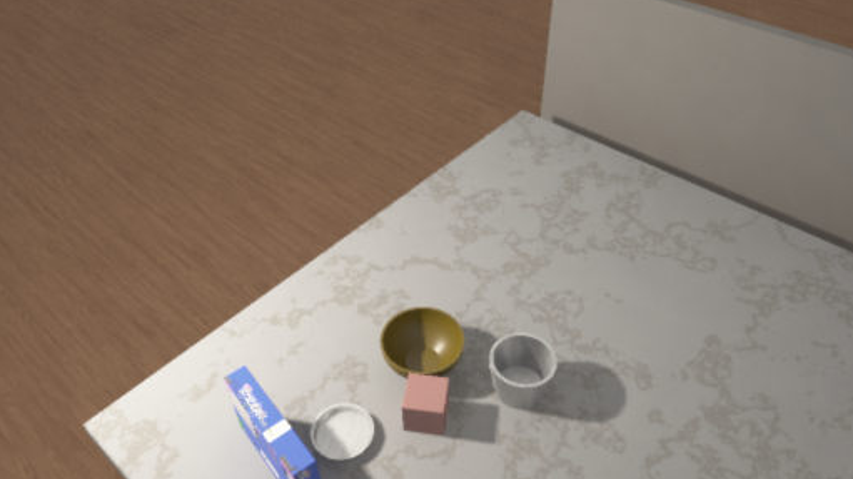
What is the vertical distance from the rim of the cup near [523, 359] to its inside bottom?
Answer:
Roughly 4.5 cm
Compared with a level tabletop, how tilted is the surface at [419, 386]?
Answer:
Roughly 0 deg
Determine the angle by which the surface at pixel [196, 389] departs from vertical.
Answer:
Roughly 90 deg
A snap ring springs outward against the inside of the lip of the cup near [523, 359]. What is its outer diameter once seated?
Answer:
Roughly 6.1 cm
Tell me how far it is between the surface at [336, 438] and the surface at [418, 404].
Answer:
Roughly 9.2 cm
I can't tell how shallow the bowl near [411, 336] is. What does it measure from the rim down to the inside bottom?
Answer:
Roughly 3.7 cm
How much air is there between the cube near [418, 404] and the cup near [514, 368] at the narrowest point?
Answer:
Roughly 4.3 cm
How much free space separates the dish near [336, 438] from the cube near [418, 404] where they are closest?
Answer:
Roughly 2.9 cm
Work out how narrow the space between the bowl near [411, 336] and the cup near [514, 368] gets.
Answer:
Roughly 3.0 cm
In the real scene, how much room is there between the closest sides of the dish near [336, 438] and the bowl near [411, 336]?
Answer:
Roughly 4.9 cm
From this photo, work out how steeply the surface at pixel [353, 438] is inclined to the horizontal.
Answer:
Roughly 1 deg
